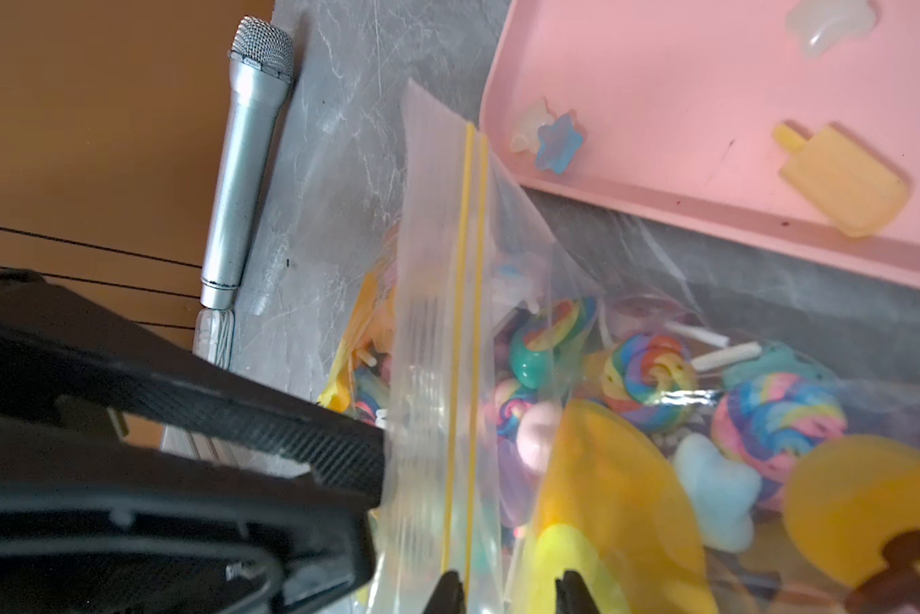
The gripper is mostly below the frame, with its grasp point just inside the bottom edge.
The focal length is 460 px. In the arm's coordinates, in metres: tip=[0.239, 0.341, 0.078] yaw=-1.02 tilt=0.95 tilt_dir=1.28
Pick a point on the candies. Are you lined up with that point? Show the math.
Candies: at (647, 371)
Going straight down, the gripper lands at: (584, 569)
Error right in the picture ≈ 0.014 m
Error up in the picture ≈ 0.045 m
Picture right, in the arm's axes = (cos(yaw), sin(yaw)) = (cos(-1.02), sin(-1.02)) = (0.523, -0.852)
Picture up, in the arm's axes = (-sin(yaw), cos(yaw)) = (0.852, 0.523)
Move = error right * picture right + error up * picture up = 0.014 * (0.523, -0.852) + 0.045 * (0.852, 0.523) = (0.046, 0.012) m
Goal = tip + move = (0.239, 0.341) + (0.046, 0.012) = (0.285, 0.353) m
Length of the move = sqrt(0.046^2 + 0.012^2) = 0.048 m
Lined up (within 0.02 m)? 0.048 >= 0.02, so no
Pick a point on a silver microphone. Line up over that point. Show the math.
Silver microphone: at (247, 146)
Going straight down, the gripper lands at: (584, 569)
Error right in the picture ≈ -0.338 m
Error up in the picture ≈ 0.247 m
Picture right, in the arm's axes = (cos(yaw), sin(yaw)) = (cos(-1.02), sin(-1.02)) = (0.523, -0.852)
Picture up, in the arm's axes = (-sin(yaw), cos(yaw)) = (0.852, 0.523)
Move = error right * picture right + error up * picture up = -0.338 * (0.523, -0.852) + 0.247 * (0.852, 0.523) = (0.034, 0.417) m
Goal = tip + move = (0.239, 0.341) + (0.034, 0.417) = (0.273, 0.758) m
Length of the move = sqrt(0.034^2 + 0.417^2) = 0.418 m
Lined up to begin with (within 0.02 m)? 0.418 >= 0.02, so no
